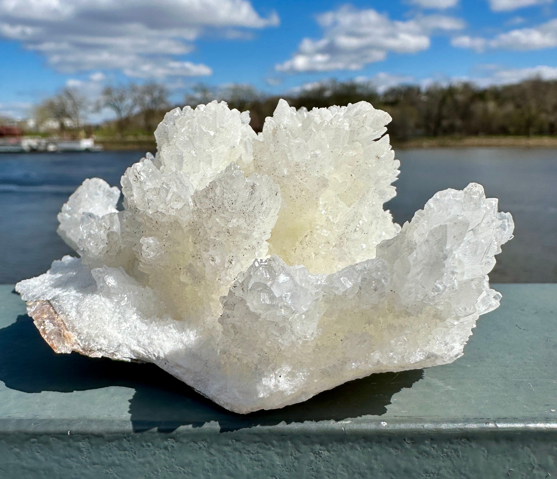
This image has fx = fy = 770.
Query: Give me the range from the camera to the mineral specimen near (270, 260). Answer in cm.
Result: The mineral specimen near (270, 260) sits about 15.3 centimeters away.
